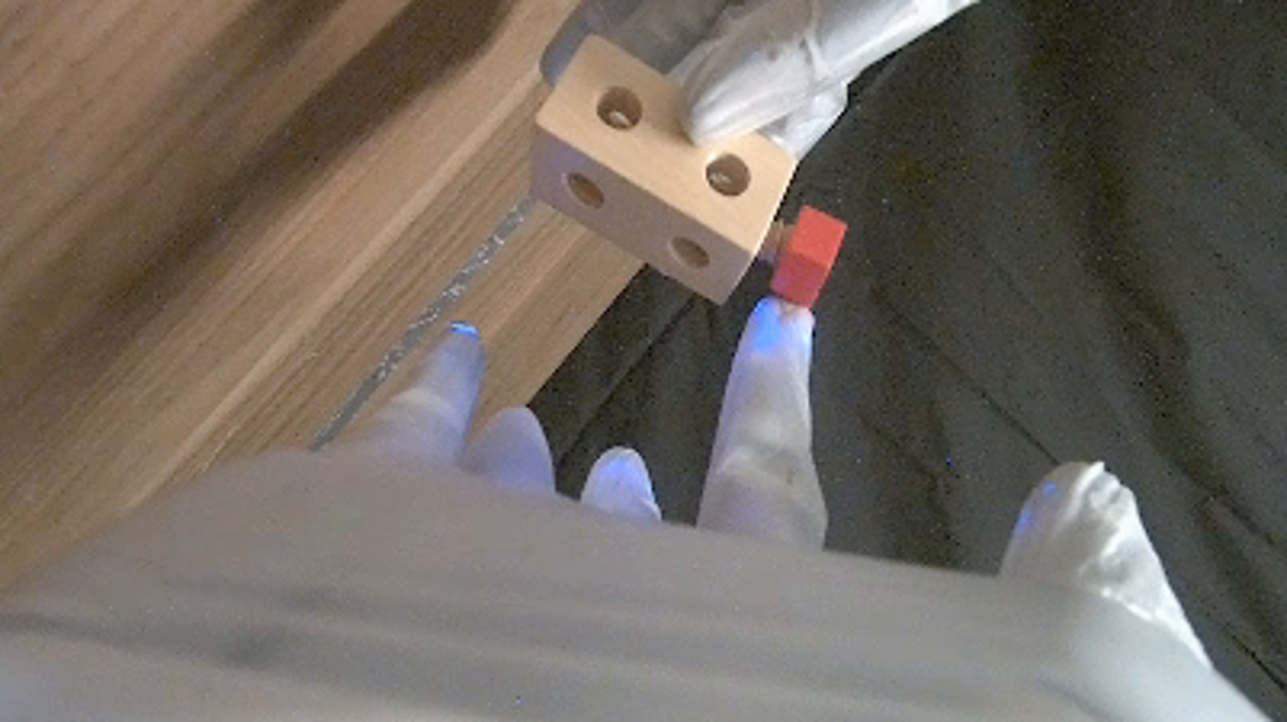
### How long is the wooden block at (662, 168) please? Use cm. Roughly is fine.
6 centimeters

